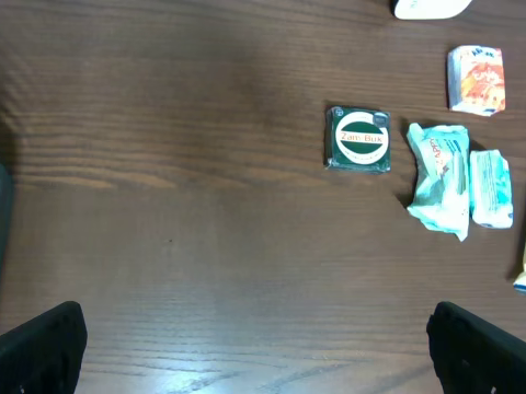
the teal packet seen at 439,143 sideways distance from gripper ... 7.6 inches to the right
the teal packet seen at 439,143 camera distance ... 14.5 inches
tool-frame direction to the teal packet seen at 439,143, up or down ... down
